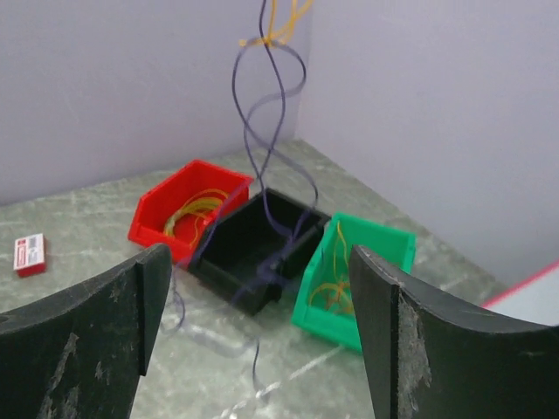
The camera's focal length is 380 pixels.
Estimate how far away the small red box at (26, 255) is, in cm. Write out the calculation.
Actual span ≈ 4.5 cm
Edges: (14, 255), (45, 255)
Span in the image = 45 − 14 = 31 px
Depth = focal length × actual span / span in the image = 380 × 4.5 / 31 = 55.2 cm
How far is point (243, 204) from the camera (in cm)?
56.7
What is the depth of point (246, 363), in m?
0.444
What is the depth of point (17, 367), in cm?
6.1
